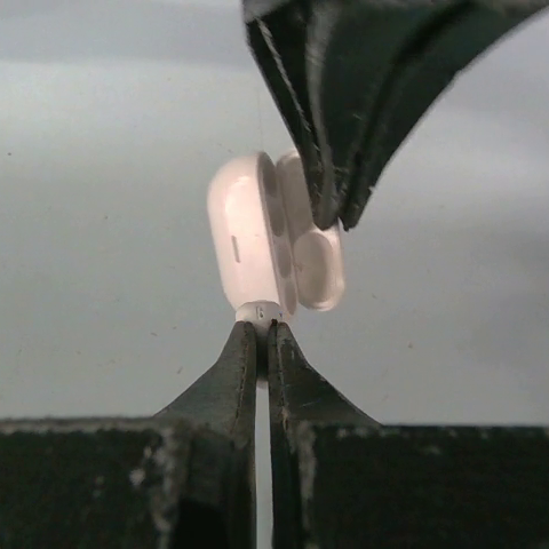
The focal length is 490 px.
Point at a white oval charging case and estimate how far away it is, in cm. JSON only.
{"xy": [280, 256], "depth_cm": 18.7}
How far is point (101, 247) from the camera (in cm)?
42.6
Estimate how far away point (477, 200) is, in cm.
50.3
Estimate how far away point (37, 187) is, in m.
0.425
